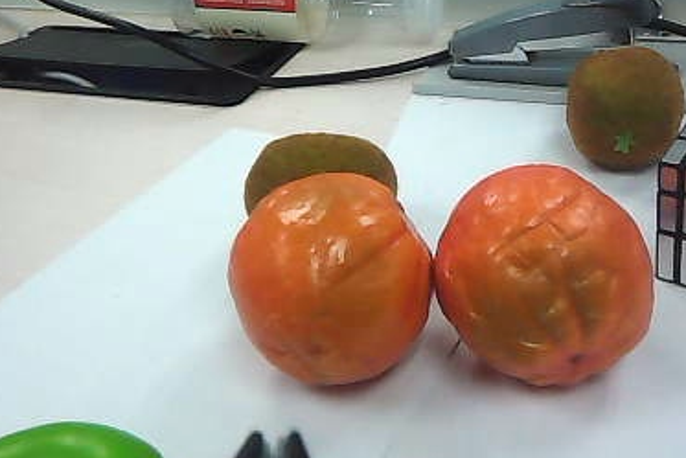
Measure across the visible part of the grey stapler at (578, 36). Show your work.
Real size ~ 12.5 cm
Edges: (450, 70), (655, 17)
Size in the image = sqrt((655 - 450)**2 + (70 - 17)**2) = 212 px
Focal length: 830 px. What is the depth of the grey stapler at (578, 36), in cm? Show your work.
Depth = focal length * real size / size in the image = 830 * 12.5 / 212 = 48.9 cm
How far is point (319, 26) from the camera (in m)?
0.602
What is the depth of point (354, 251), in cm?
28.8
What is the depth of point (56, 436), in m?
0.224
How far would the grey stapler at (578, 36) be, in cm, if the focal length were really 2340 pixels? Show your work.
Depth = focal length * real size / size in the image = 2340 * 12.5 / 212 = 138.0 cm
